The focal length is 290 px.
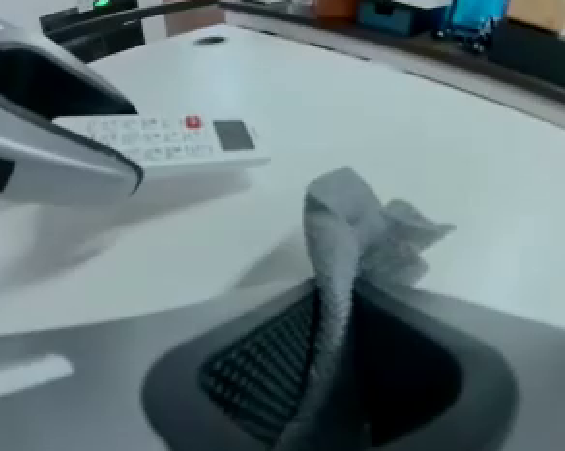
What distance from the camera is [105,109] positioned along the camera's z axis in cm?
16.5

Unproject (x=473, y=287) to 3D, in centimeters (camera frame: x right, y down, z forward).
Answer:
(10.3, 4.0, 14.5)

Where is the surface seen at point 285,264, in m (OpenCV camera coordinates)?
(0.001, 0.021, 0.164)

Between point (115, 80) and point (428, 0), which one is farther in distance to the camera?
point (428, 0)

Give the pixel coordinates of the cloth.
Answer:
(339, 279)

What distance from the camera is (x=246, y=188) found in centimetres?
20.1

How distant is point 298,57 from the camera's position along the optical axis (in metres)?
0.368

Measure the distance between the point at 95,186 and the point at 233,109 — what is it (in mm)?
184

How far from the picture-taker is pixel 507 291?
140mm

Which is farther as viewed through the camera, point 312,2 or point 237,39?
point 312,2

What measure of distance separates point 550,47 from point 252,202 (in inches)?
21.83

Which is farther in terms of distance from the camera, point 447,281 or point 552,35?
point 552,35

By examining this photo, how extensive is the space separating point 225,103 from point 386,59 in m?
0.440

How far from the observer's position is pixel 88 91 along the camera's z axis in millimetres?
155

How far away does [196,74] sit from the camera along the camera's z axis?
33.7 cm

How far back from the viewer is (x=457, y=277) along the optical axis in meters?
0.150

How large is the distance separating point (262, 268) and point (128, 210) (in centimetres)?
10.1

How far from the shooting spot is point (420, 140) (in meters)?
0.232
